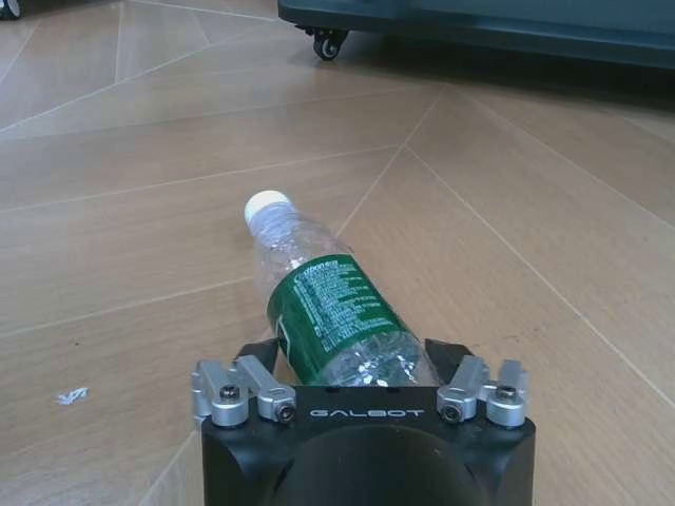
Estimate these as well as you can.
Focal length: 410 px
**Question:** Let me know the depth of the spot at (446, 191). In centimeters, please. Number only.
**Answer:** 36.3

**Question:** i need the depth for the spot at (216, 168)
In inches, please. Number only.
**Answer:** 15.2

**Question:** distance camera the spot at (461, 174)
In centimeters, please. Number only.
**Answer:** 38.4

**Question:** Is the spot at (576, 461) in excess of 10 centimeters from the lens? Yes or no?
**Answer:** yes

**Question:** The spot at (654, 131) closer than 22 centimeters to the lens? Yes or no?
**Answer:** no

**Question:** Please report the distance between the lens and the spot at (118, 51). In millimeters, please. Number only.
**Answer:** 651

